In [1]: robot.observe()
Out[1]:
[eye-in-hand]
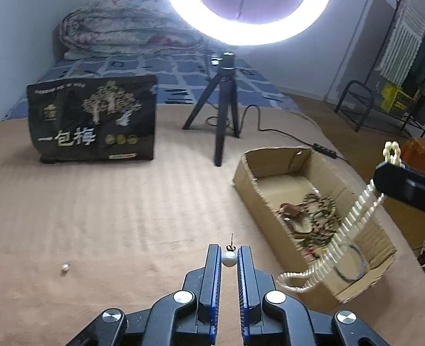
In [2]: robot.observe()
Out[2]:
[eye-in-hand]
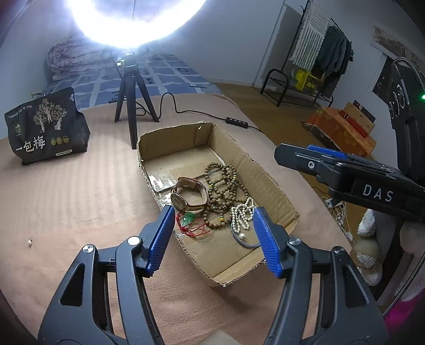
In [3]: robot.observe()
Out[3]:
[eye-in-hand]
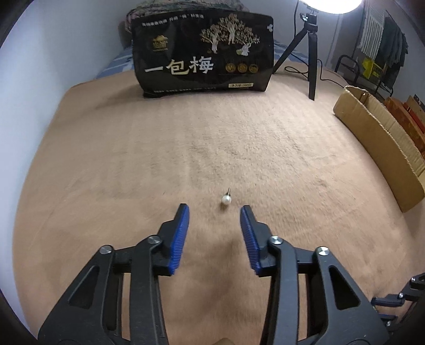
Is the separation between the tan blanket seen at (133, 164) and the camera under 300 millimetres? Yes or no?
Yes.
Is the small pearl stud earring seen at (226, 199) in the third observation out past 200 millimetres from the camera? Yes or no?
No.
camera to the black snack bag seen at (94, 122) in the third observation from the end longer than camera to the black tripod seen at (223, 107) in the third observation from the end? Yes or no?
No.
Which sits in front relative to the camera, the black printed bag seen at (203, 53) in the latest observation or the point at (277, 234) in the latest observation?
The point at (277, 234) in the latest observation, by the look of it.
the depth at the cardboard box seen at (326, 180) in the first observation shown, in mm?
It's about 390 millimetres away.
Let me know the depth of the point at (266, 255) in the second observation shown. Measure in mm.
The point at (266, 255) in the second observation shown sits about 80 millimetres away.
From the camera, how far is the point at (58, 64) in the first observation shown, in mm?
Its depth is about 819 millimetres.
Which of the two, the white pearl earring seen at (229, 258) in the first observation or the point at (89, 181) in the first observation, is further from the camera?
The point at (89, 181) in the first observation sits farther back.
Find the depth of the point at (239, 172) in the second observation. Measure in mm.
Roughly 314 millimetres from the viewpoint.
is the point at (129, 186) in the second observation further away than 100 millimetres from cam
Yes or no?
Yes.
